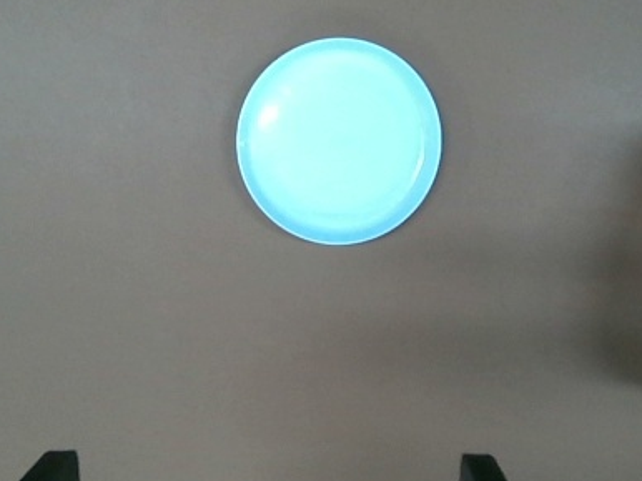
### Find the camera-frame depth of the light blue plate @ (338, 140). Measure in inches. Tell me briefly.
Somewhere near 23.5 inches.

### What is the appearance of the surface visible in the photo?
The surface is plain, smooth and greyish-brown.

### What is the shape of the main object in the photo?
The main object is round.

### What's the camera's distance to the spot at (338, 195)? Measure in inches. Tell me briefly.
About 23.8 inches from the camera.

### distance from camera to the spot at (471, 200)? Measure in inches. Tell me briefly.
That's 24.1 inches.

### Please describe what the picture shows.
The picture shows a light blue plate on a plain greyish-brown surface, with two dark gripper tips at the bottom edge and a shadow on the right.

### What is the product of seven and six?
The product of seven and six is forty-two.

